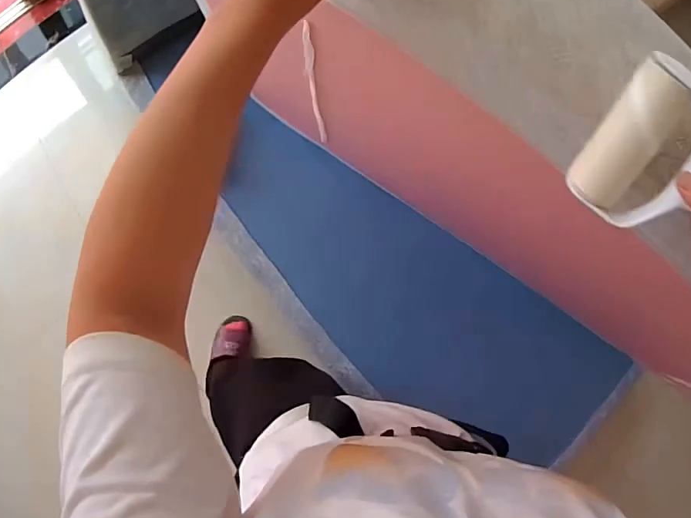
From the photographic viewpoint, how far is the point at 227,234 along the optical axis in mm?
1120

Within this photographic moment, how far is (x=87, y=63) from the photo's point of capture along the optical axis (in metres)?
1.81

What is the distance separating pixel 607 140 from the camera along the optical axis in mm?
271

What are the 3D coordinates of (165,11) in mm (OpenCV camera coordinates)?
(-453, -560, 950)

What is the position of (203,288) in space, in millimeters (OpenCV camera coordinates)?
(-395, 85, 1265)

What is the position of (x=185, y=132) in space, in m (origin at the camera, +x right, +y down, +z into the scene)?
(-0.093, -0.068, 0.251)

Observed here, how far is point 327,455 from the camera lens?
332 mm

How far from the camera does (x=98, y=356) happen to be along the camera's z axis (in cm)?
23.4

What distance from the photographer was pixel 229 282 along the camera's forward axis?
1.21 meters

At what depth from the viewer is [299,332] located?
1101 mm

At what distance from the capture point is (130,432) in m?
0.22

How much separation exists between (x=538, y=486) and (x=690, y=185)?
0.784 ft

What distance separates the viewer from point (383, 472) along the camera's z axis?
0.991 feet
